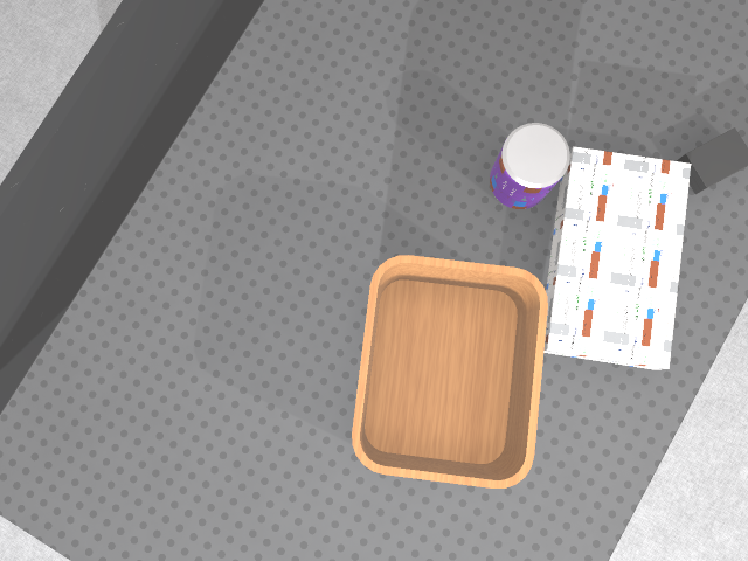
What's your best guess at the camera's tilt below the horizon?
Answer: approximately 82°
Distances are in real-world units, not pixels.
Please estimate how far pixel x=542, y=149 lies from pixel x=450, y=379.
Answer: approximately 28.6 cm
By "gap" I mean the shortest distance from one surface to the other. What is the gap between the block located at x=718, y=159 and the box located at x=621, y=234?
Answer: approximately 1.0 cm
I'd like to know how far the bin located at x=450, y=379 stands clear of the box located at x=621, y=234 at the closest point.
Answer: approximately 2.2 cm
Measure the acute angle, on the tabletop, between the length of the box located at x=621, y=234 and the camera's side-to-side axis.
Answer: approximately 81°
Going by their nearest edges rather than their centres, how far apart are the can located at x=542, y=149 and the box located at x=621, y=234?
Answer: approximately 1.3 cm
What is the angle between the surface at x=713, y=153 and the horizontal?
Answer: approximately 0°
